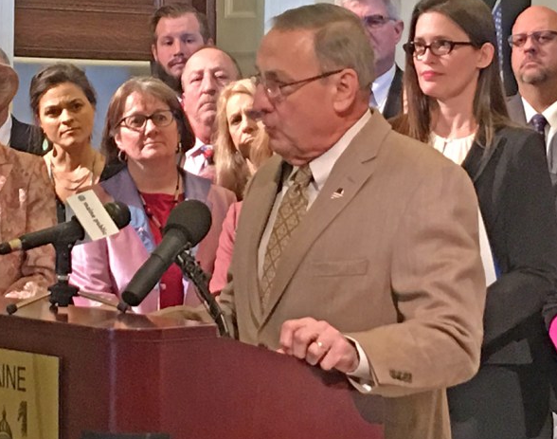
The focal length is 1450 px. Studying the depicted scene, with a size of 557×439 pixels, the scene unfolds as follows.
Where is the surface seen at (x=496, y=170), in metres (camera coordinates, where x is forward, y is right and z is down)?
(3.05, 0.46, -0.10)

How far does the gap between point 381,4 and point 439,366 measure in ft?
9.05

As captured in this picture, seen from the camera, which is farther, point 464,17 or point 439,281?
point 464,17

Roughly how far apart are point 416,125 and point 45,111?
159 centimetres

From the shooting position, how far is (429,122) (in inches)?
127

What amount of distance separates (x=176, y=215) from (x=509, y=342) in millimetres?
1216

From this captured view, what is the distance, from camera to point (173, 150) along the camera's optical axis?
3945 mm

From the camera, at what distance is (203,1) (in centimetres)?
632

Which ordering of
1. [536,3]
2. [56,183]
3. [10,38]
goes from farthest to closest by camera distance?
[536,3] > [10,38] > [56,183]

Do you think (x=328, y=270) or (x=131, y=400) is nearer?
(x=131, y=400)

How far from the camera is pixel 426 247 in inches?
87.2

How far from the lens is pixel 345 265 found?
2259 millimetres

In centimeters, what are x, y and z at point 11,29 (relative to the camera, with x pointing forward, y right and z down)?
(530, -98, -70)

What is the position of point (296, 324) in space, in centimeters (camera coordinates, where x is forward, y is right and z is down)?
(199, 2, 14)

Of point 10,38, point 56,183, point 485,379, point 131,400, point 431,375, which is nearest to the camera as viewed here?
point 131,400

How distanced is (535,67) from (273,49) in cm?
300

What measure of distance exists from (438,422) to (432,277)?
1.12 ft

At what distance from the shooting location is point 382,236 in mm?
2256

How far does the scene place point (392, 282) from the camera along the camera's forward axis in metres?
2.24

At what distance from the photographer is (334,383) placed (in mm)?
2033

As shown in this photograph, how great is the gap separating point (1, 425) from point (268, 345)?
21.3 inches

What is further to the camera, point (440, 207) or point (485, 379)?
point (485, 379)

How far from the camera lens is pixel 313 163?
237cm
